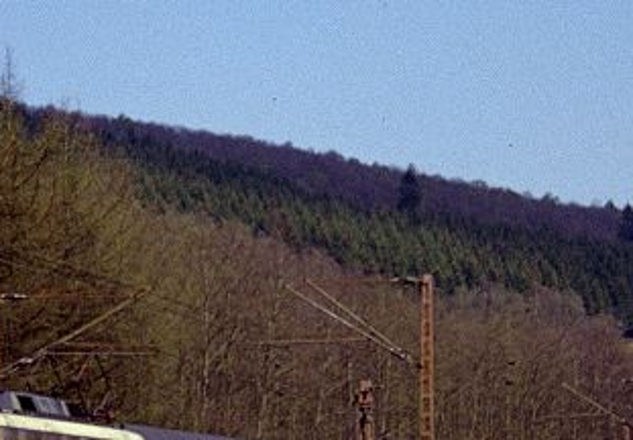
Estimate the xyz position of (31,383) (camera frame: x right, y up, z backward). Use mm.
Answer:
(-8730, -5018, -51897)

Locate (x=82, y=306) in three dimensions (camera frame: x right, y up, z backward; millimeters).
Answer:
(-7412, -2741, -53761)

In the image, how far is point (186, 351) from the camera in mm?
72967

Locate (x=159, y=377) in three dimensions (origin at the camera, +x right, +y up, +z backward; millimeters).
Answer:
(-5849, -5884, -63193)

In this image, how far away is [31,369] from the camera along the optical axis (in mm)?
50798

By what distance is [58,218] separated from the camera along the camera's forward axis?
179ft

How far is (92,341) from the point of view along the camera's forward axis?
56.1 metres

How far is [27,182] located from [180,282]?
806 inches

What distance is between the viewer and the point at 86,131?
2651 inches

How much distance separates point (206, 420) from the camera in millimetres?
75729

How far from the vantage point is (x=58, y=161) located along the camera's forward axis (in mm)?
57993

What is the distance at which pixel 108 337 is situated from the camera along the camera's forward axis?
56.9 metres

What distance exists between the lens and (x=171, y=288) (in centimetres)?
6749

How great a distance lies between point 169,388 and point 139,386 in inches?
258

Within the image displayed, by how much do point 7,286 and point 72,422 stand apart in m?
14.2
